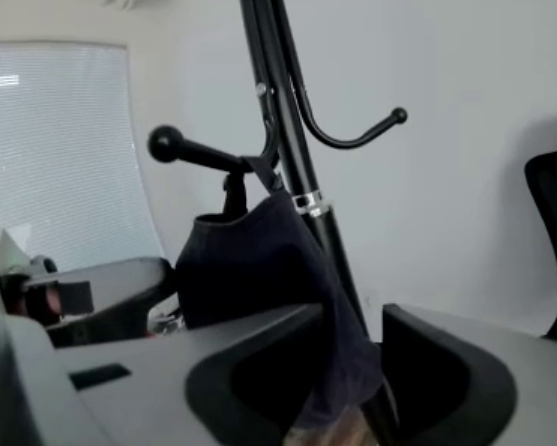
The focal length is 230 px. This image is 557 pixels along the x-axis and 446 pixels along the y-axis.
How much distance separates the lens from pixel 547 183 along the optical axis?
33.5 centimetres

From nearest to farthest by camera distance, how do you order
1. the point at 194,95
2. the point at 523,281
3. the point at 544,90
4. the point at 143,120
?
the point at 544,90, the point at 523,281, the point at 194,95, the point at 143,120

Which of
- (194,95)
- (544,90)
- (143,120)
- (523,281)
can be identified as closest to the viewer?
(544,90)

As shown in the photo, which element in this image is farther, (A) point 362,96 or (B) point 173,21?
(B) point 173,21

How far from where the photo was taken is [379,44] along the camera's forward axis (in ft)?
1.962

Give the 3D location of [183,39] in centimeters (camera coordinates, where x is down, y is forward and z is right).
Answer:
(-124.2, 132.7, -75.4)

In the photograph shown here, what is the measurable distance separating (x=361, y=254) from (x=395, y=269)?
161 millimetres

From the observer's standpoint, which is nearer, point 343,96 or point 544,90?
point 544,90

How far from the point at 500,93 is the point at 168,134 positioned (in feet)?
2.765

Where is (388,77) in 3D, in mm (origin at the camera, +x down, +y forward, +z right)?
(-509, 622, 358)

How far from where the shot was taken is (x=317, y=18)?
71.0cm

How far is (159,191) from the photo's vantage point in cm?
164.7

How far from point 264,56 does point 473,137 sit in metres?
0.706

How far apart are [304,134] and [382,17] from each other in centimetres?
78.7

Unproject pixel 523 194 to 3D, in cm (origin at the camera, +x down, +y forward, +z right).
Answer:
(-6.8, 44.8, 76.3)

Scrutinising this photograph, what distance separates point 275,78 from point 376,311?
42.08 inches

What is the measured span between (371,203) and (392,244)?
0.608 feet

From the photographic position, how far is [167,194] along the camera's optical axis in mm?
1669

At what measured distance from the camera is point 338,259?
23.5 centimetres

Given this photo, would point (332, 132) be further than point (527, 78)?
Yes

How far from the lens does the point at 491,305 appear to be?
0.613m

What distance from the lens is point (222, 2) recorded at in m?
1.036

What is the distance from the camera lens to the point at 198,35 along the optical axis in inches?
48.21
